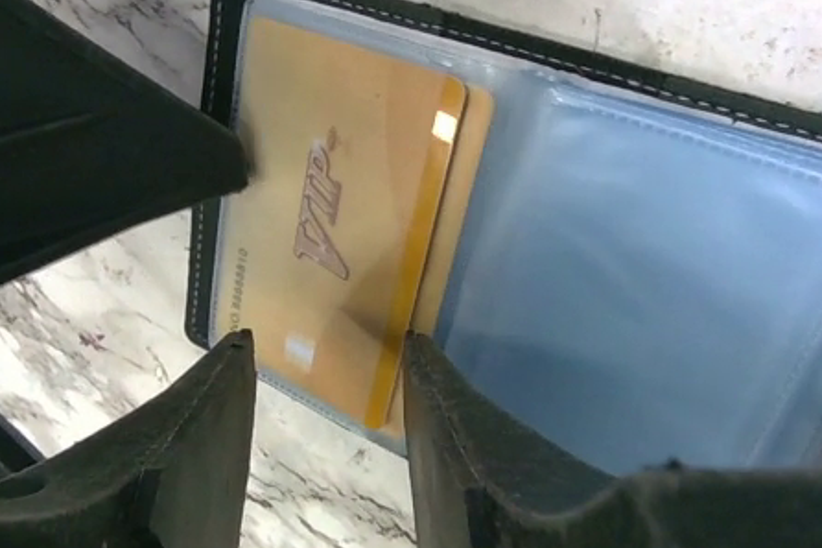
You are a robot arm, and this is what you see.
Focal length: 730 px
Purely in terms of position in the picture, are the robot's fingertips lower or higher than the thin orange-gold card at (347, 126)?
lower
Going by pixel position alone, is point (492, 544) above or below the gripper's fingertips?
below
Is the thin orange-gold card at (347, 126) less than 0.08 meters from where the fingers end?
yes
